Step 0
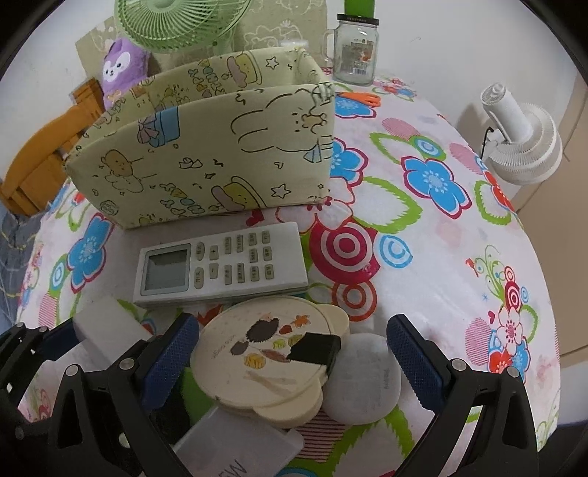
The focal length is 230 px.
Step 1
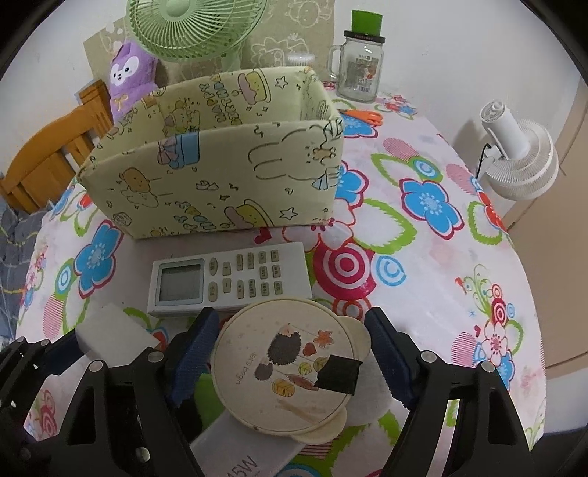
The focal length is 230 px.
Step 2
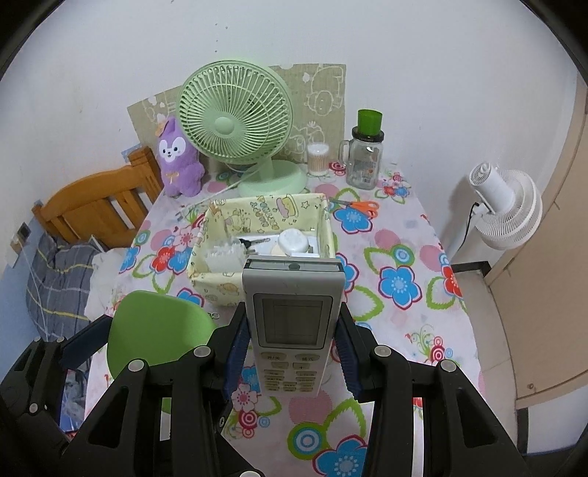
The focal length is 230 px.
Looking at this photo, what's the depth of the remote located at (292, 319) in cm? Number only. 10.5
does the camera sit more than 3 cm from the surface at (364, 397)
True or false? true
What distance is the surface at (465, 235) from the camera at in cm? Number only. 61.8
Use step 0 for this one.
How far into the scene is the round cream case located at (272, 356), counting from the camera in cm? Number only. 9.5
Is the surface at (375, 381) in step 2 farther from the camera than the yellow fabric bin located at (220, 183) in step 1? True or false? false
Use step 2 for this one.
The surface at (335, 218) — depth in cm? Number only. 46.1
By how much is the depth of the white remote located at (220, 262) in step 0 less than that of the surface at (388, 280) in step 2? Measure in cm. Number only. 22.4
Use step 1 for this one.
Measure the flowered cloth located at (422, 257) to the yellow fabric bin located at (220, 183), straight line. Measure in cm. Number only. 17.4
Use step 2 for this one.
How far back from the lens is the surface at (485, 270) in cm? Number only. 106.9
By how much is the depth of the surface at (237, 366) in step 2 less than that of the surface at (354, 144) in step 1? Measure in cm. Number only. 17.7
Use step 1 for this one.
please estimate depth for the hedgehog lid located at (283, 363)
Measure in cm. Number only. 9.5
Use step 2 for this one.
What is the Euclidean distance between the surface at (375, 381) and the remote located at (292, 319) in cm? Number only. 5.0
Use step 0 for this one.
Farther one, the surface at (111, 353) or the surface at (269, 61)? surface at (269, 61)
